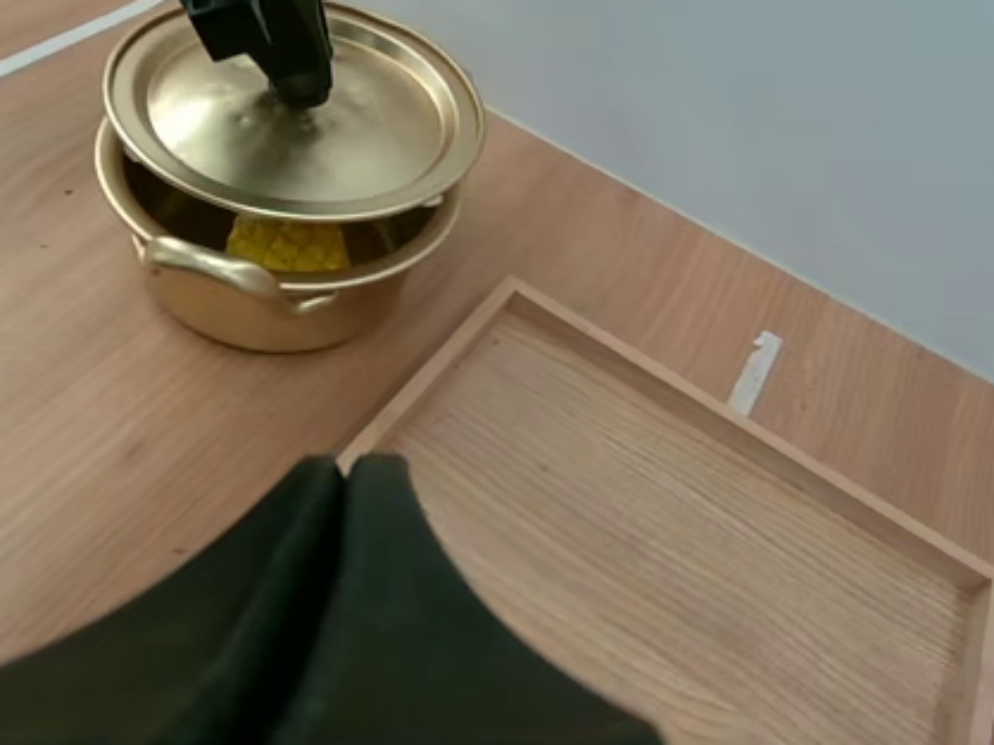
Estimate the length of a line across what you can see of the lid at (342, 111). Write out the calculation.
Actual size ≈ 16.8 cm
Edges: (108, 111), (483, 111)
Apparent size = 483 - 108 = 375 px
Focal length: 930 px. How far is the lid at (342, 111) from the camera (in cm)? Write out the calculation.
Depth = focal length * actual size / apparent size = 930 * 16.8 / 375 = 41.7 cm
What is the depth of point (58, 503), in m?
0.352
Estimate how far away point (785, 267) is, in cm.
54.7
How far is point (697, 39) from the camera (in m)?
0.502
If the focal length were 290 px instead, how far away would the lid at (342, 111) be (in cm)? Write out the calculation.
Depth = focal length * actual size / apparent size = 290 * 16.8 / 375 = 13.0 cm
